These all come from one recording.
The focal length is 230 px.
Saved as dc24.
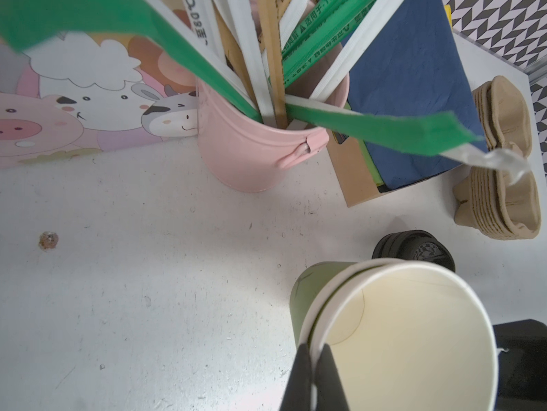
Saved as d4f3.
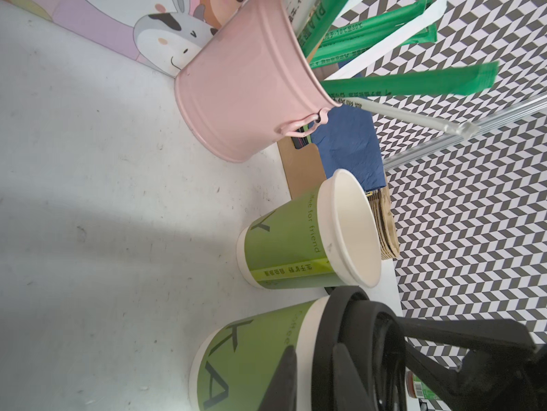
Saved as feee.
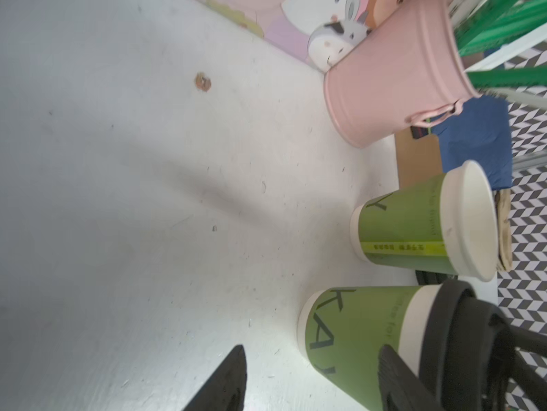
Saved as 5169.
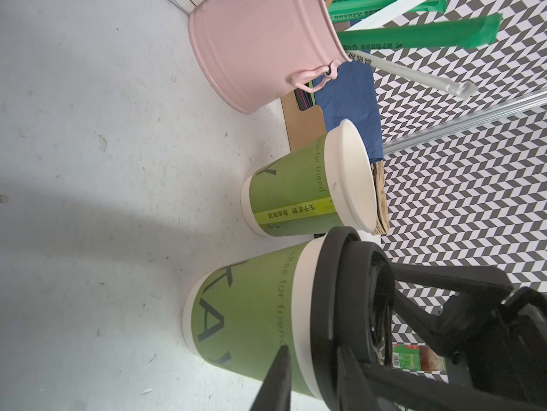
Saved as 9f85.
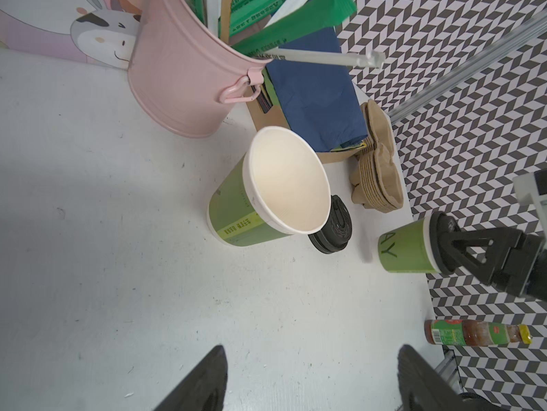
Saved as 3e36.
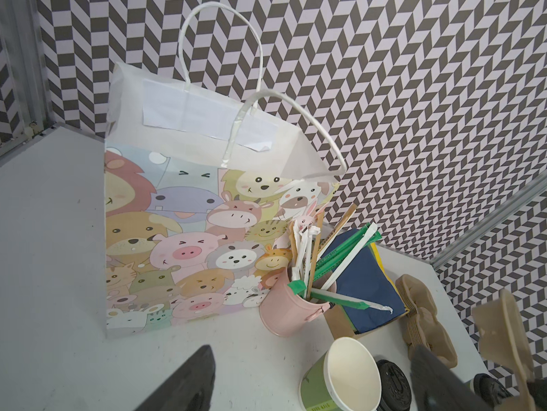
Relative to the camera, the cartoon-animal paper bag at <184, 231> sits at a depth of 23 centimetres.
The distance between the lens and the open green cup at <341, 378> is 32 centimetres.
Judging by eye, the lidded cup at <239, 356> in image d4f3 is 14 centimetres from the camera.
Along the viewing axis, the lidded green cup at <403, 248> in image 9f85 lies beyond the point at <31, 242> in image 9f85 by 17 centimetres.
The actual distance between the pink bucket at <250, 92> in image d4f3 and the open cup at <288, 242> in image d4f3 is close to 11 centimetres.
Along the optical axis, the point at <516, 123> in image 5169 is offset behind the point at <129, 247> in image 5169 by 48 centimetres.
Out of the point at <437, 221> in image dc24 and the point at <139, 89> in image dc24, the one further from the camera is the point at <437, 221> in image dc24.
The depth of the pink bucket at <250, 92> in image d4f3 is 19 centimetres.
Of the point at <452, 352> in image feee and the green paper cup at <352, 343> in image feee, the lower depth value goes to the point at <452, 352> in image feee.
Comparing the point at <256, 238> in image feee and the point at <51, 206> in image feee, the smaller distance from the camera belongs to the point at <51, 206> in image feee.
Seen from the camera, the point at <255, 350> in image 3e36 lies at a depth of 37 centimetres.
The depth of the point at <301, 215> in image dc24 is 26 centimetres.
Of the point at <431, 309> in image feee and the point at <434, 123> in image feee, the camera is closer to the point at <431, 309> in image feee.
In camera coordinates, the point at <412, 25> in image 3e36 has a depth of 41 centimetres.
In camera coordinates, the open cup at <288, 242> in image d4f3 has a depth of 18 centimetres.
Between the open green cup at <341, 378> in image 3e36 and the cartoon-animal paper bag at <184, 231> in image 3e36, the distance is 30 centimetres.
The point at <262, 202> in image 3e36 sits 23 centimetres from the camera.
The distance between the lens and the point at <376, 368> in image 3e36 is 31 centimetres.
